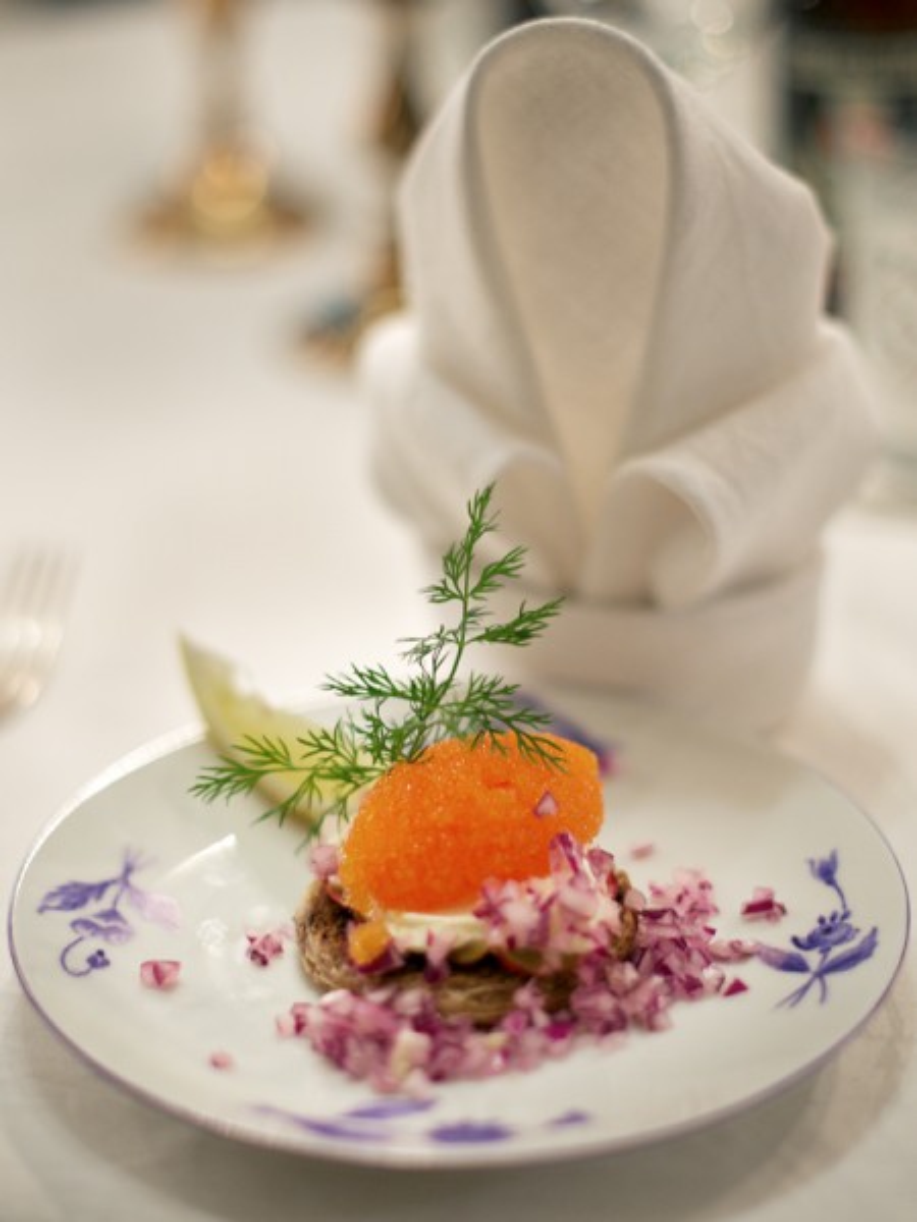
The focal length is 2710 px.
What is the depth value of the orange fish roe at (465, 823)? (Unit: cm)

53.9 cm

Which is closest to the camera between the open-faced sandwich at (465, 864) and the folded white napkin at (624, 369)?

the open-faced sandwich

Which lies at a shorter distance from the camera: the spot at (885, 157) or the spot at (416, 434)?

the spot at (416, 434)

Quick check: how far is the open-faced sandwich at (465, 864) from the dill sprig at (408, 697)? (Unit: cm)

4.3 cm

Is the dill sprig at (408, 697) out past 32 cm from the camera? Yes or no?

yes

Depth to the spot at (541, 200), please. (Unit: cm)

61.8 cm

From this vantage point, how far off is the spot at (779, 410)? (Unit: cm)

63.0 cm

